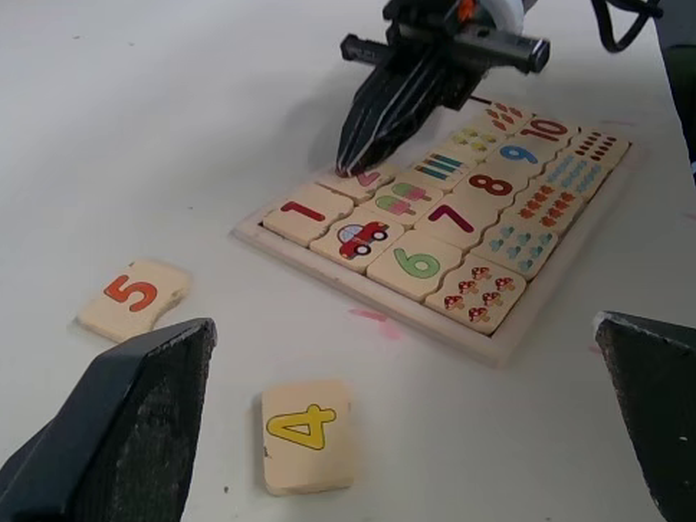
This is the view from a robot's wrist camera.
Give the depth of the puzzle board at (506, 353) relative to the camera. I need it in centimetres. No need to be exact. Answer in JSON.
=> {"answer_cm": 21}
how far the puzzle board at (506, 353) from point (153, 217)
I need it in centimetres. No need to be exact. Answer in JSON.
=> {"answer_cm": 18}
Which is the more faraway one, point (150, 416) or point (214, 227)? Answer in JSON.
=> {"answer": "point (214, 227)"}
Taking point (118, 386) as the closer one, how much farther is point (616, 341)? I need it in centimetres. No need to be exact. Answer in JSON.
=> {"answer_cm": 3}
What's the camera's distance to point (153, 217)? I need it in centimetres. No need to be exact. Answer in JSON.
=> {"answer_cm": 28}
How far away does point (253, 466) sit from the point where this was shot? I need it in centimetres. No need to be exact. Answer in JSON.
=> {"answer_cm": 17}
